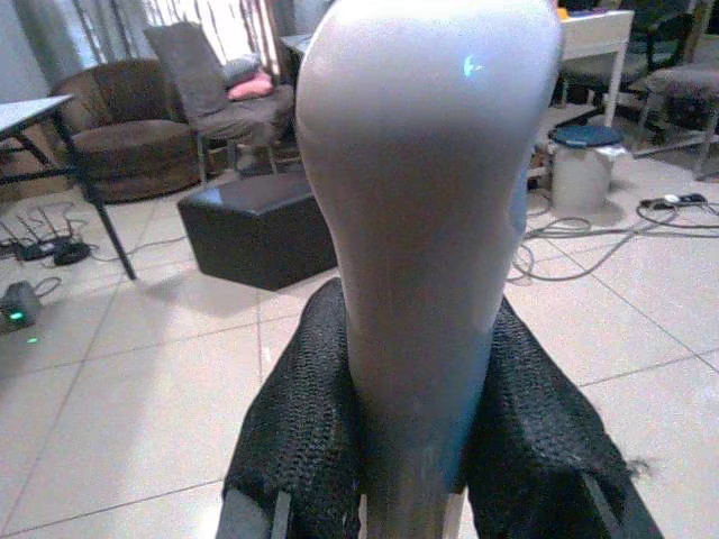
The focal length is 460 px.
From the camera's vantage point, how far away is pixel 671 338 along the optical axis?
1120 millimetres

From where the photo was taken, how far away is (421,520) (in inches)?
3.03

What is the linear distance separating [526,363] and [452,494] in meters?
0.027

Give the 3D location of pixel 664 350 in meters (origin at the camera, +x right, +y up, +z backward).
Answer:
(0.725, -0.190, -1.094)

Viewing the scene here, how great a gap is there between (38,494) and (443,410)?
1213 millimetres

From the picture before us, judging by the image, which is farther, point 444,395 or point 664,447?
point 664,447

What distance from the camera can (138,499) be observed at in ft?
3.025

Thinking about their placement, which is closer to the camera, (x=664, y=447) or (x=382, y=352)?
(x=382, y=352)

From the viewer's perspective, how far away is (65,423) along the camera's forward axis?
1102 millimetres

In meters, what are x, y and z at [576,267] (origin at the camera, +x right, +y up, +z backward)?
(0.653, 0.013, -1.393)

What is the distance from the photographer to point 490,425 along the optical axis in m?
0.063

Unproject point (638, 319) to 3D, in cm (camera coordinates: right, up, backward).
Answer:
(71.8, -12.3, -118.5)

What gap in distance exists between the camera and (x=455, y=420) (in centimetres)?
6.2

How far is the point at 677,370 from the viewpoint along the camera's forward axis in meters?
1.045

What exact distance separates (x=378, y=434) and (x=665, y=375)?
1208mm

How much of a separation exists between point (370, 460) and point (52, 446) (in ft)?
4.183

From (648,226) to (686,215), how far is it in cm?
15.8

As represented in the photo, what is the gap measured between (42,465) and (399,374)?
4.147 ft

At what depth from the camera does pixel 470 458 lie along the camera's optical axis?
69mm

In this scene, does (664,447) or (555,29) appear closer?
(555,29)

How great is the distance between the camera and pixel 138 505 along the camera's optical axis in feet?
2.988
